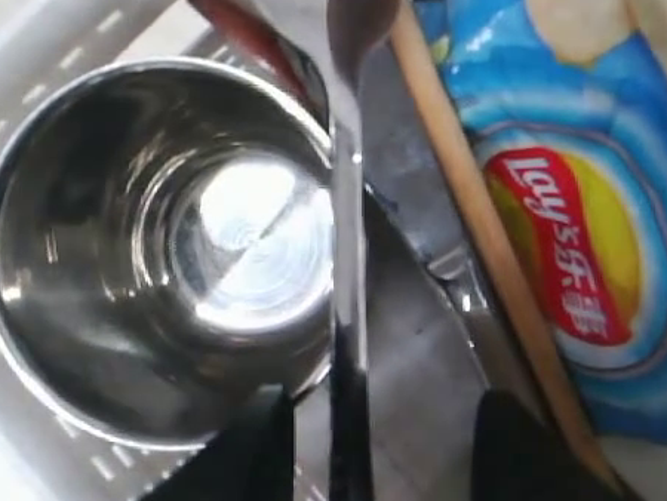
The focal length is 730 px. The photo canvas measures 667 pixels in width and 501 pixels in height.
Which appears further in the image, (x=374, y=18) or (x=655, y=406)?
(x=655, y=406)

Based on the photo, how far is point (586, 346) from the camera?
0.476 ft

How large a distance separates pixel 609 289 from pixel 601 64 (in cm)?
4.7

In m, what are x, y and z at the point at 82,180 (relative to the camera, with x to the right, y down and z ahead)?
(-0.050, -0.014, 0.148)

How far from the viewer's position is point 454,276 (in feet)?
0.485

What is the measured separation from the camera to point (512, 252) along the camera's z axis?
0.144 meters

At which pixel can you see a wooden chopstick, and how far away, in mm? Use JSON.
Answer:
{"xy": [476, 214], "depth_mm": 139}

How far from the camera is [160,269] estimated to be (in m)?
0.182

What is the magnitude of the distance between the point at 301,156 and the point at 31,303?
75 millimetres

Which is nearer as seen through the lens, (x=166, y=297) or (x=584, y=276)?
(x=584, y=276)

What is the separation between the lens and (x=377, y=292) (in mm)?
201

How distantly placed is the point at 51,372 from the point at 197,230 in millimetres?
67

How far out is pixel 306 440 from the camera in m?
0.201

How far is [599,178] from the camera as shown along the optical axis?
0.398ft

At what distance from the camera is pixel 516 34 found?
4.34 inches

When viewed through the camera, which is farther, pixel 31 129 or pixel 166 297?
pixel 166 297

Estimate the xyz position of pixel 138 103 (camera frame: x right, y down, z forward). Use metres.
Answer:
(-0.036, -0.027, 0.139)

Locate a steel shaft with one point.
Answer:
[343, 347]

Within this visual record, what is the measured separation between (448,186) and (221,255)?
0.248ft
